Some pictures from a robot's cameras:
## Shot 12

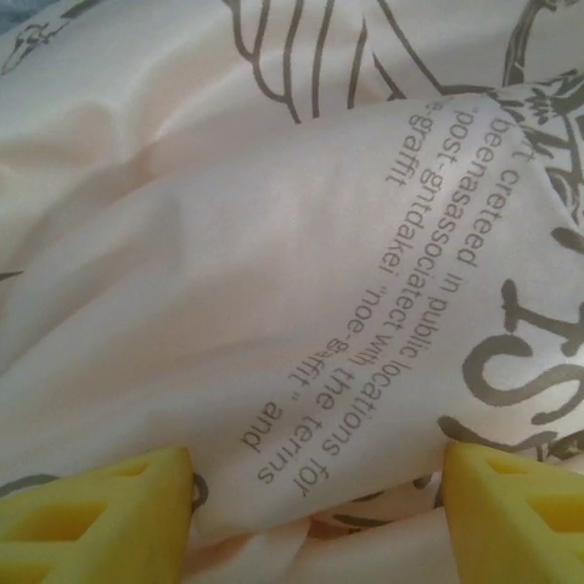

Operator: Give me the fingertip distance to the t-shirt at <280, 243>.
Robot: Around 4.6 centimeters.
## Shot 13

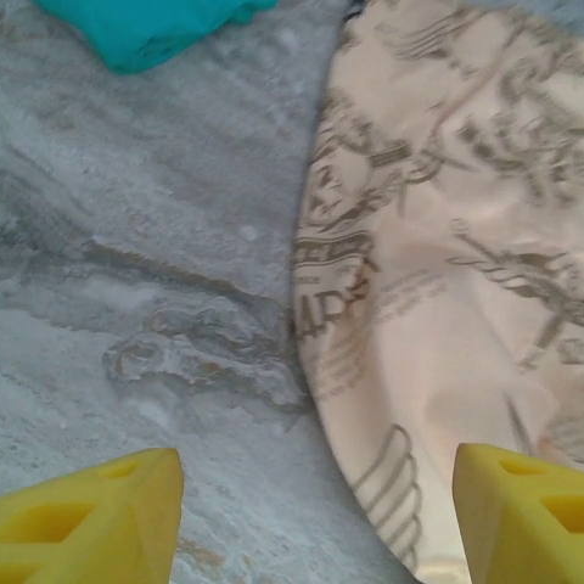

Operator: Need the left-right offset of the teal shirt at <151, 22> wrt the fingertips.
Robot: Left by 9.8 centimeters.
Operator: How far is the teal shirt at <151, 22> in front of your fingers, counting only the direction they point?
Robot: Around 25.4 centimeters.
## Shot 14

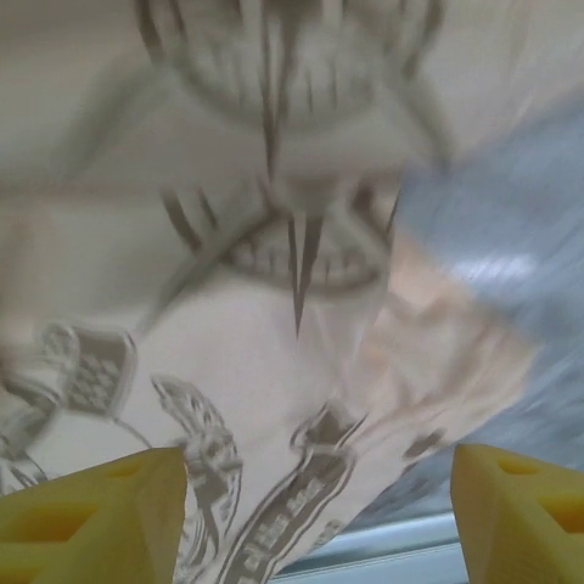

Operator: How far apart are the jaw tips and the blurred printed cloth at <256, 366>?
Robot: Around 6.0 centimeters.
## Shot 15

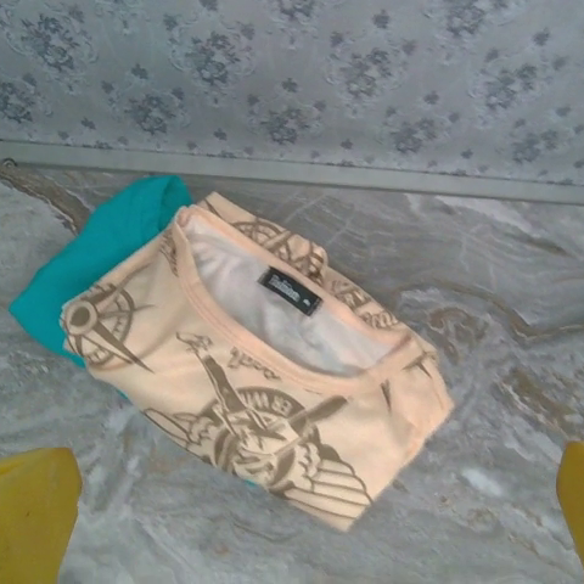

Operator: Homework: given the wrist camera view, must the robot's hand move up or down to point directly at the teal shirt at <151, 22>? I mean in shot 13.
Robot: Up.
